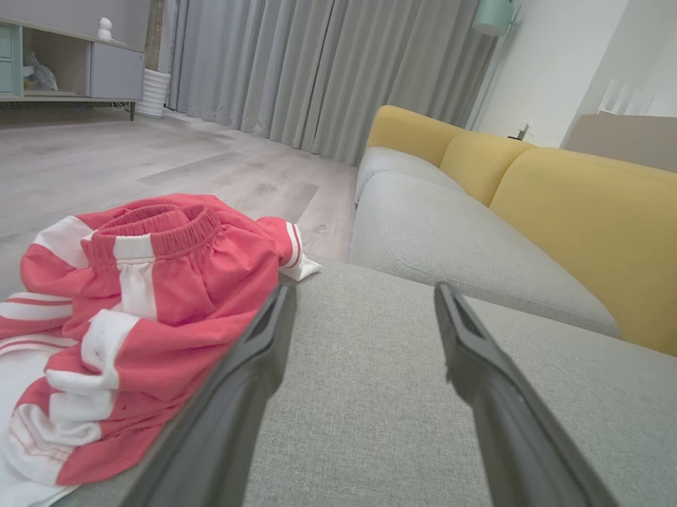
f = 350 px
How much greater is the camera distance to point (426, 41) than to point (78, 186)?
Answer: 1.87 m.
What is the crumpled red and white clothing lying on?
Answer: a grey upholstered seat
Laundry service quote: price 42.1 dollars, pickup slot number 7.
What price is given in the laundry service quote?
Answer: 42.1 dollars
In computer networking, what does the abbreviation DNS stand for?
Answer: Domain Name System
Point (620, 88) — depth?
Answer: 1.57 m.
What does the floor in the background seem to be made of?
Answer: The floor seems to be made of wood or wood-look planks.
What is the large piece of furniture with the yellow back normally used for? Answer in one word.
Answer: sitting
From where the camera stands, is the garment at (125, 317) or point (297, 110) closer?
Answer: The garment at (125, 317).
